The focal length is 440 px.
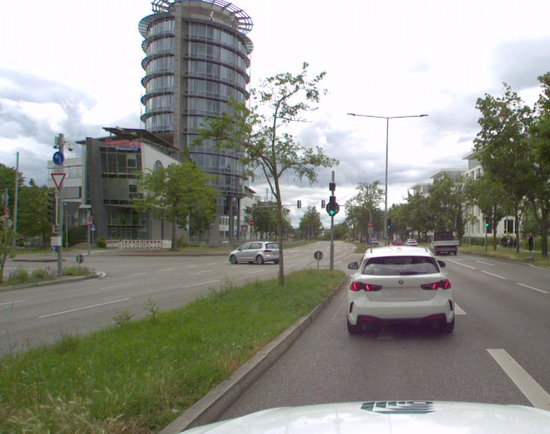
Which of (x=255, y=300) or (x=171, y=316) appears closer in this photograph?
(x=171, y=316)

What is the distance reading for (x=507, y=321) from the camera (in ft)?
23.8

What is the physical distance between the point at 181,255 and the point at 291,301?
40045 mm

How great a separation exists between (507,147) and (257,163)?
17.6 metres

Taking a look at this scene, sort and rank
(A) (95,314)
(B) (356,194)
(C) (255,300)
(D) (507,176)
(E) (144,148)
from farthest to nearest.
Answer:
(B) (356,194) > (E) (144,148) > (D) (507,176) > (A) (95,314) > (C) (255,300)

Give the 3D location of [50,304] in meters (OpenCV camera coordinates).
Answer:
(-5.54, 2.28, 13.27)

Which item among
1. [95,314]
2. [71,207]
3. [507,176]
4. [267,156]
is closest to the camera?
[95,314]

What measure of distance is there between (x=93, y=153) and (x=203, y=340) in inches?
2621

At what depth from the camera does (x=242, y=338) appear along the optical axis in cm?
655

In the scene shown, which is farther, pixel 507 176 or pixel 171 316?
pixel 507 176

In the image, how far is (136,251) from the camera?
178 ft

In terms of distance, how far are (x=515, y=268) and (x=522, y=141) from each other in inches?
318

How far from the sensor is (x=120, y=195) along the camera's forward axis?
69.6m

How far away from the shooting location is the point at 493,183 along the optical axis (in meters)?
31.0

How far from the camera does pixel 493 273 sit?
17.8 meters

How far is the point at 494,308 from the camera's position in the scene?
8.87 metres

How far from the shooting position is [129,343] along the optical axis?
636 centimetres

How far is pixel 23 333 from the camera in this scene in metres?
9.00

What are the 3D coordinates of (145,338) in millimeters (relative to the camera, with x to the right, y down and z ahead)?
(-1691, 1680, 6757)

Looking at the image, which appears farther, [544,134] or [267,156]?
[544,134]

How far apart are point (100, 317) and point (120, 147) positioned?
61655mm

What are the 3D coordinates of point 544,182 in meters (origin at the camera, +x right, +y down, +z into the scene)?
(16.42, -2.15, 24.00)

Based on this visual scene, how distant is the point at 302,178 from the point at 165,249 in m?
48.5
